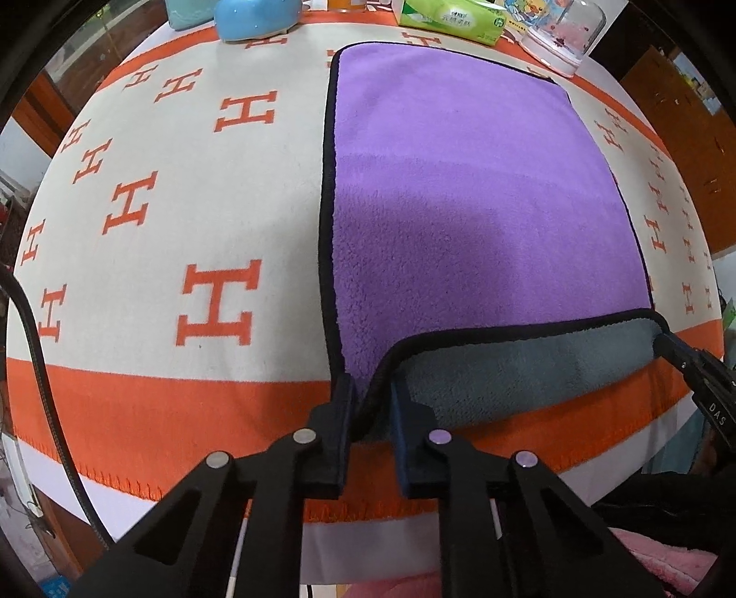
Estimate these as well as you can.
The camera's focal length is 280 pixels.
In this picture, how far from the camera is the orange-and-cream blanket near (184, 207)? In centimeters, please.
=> Around 14.1 cm
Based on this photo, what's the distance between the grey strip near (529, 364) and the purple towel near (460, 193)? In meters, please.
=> Around 0.108 m
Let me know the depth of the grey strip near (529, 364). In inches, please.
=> Around 5.5 in
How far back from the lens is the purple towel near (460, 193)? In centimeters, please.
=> Around 15.5 cm
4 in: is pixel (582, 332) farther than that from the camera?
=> Yes
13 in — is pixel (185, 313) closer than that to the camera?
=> Yes
